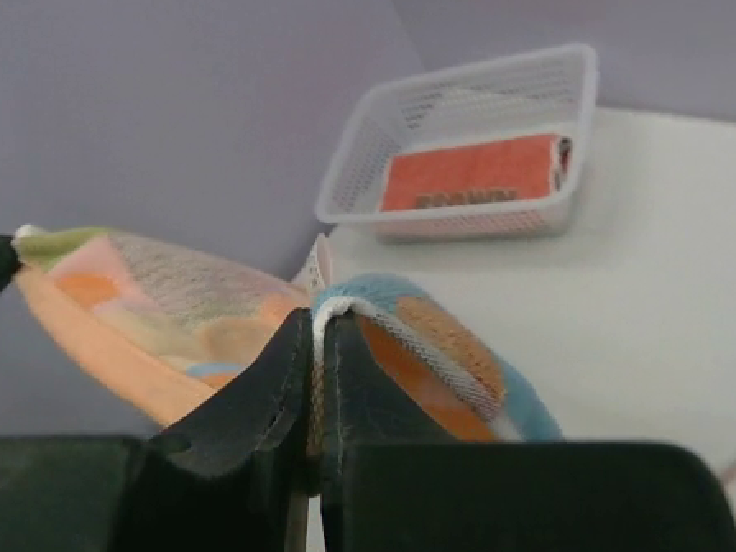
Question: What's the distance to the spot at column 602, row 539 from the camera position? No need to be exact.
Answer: about 3 centimeters

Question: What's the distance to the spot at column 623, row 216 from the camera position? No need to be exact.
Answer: about 76 centimeters

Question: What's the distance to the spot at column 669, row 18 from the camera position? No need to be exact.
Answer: about 68 centimeters

